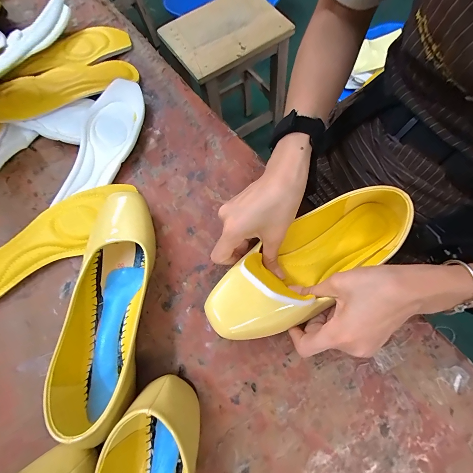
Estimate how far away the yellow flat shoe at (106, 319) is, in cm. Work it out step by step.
Edges: (128, 191), (77, 446)
Physical span across the view ≈ 27.8 cm
Span in pixels = sqrt((128 - 77)^2 + (446 - 191)^2) = 260 px
Focal length ≈ 250 px
Depth = focal length * physical span / span in pixels = 250 * 27.8 / 260 = 26.7 cm
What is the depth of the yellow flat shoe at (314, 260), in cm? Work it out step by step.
Edges: (210, 326), (412, 203)
Physical span across the view ≈ 25.2 cm
Span in pixels = sqrt((412 - 210)^2 + (326 - 203)^2) = 237 px
Depth = focal length * physical span / span in pixels = 250 * 25.2 / 237 = 26.6 cm
